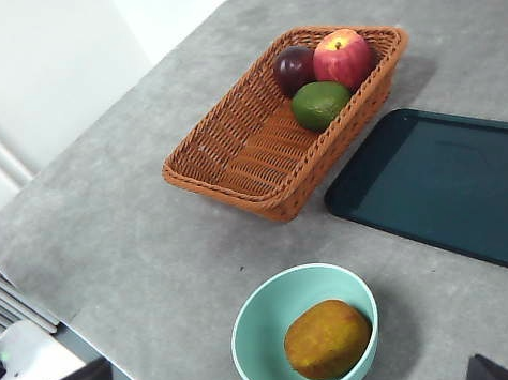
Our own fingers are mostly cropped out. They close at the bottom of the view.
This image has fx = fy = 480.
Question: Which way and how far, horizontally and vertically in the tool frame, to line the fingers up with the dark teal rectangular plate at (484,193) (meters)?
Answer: right: 0.183, down: 0.038

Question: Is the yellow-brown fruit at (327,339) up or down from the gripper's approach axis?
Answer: down

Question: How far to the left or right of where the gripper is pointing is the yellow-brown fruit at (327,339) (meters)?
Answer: right: 0.029

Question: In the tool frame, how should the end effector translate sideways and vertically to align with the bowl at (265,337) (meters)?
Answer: left: 0.021, down: 0.144

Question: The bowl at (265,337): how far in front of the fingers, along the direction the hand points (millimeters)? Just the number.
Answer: 258

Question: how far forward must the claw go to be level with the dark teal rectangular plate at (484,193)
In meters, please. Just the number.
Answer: 0.340

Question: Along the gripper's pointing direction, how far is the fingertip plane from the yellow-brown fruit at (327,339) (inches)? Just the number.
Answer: 8.6

